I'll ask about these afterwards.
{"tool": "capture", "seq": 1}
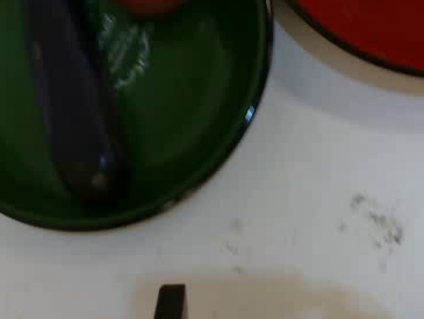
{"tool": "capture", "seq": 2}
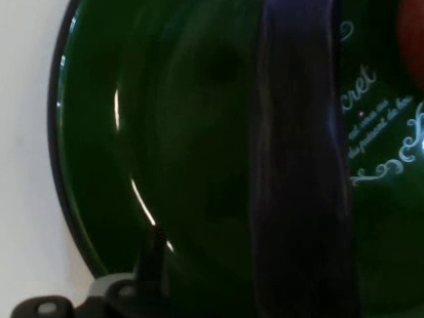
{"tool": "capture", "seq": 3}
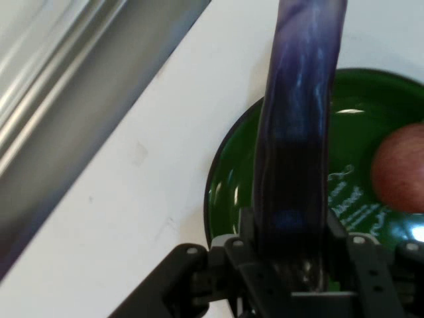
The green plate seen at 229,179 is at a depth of 13.9 inches.
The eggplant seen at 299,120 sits 6.1 inches from the camera.
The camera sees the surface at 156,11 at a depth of 16.2 inches.
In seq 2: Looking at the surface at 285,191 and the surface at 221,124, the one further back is the surface at 221,124.
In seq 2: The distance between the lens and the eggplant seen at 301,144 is 8.5 inches.
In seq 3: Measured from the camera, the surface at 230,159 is 13.7 inches away.
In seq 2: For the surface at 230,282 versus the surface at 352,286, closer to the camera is the surface at 352,286.
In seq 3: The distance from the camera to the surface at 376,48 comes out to 13.5 inches.
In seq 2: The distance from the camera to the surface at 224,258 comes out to 10.4 inches.
